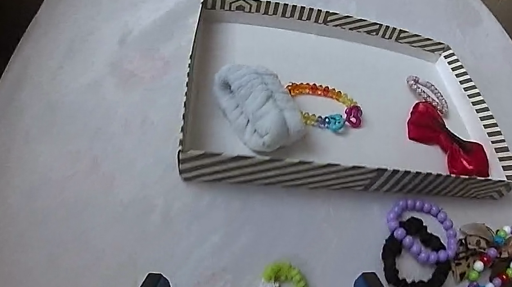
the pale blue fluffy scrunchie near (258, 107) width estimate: 5.3 cm.
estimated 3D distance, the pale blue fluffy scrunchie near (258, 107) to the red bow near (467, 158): 22.2 cm.
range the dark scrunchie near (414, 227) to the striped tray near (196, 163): 17.8 cm.
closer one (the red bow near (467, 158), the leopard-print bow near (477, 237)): The leopard-print bow.
